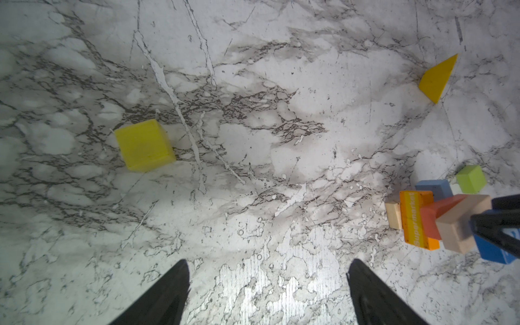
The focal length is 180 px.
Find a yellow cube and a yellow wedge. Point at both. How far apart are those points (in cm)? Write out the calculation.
Yellow cube: at (145, 145), depth ≈ 14.1 cm
Yellow wedge: at (437, 78), depth ≈ 24.4 cm
Offset across the image ≈ 33.7 cm
Depth offset = 24.4 - 14.1 = 10.3 cm
Straight-line distance = √(offset across the image² + depth offset²) = √(33.7² + 10.3²) = 35.2 cm
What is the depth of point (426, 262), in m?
0.244
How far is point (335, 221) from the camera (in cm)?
21.2
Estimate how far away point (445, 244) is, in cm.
17.2
